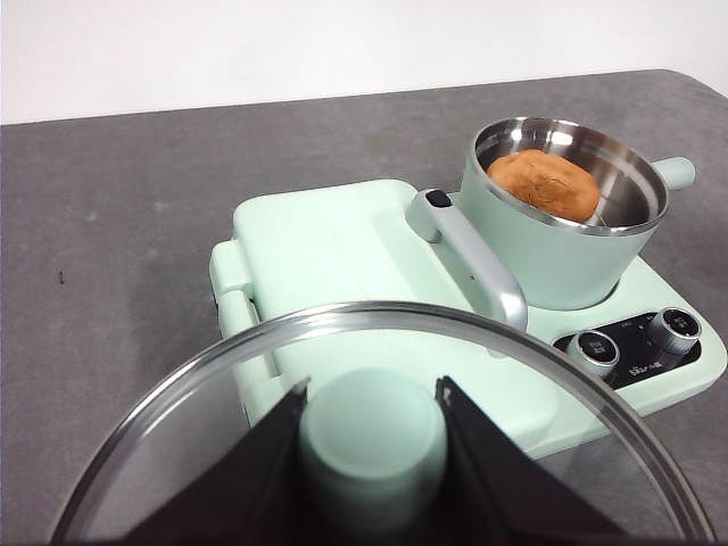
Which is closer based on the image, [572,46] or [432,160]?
[432,160]

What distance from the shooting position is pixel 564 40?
840mm

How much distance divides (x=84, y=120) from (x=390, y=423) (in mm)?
675

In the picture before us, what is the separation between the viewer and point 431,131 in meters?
0.71

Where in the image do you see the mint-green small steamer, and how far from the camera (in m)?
(557, 228), 0.361 m

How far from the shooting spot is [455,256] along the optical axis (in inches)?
15.10

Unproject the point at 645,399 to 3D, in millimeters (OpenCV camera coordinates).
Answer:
(193, 89, 367)

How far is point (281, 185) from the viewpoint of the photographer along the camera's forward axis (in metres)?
0.58

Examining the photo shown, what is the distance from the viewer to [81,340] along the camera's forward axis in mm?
411

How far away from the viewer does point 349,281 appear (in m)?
0.37

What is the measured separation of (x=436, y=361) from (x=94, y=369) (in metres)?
0.27

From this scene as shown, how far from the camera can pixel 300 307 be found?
1.141 ft

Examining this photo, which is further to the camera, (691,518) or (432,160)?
(432,160)

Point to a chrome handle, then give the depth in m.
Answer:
[472,256], 0.349 m

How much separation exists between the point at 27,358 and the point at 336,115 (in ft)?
1.56

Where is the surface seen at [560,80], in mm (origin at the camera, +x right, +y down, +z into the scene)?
(318, -328, 880)

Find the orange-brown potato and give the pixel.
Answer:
[546,184]

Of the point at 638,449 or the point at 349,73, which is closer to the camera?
the point at 638,449

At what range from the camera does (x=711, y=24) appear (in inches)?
37.01

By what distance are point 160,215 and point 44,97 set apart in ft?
0.77

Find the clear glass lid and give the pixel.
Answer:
[341,341]
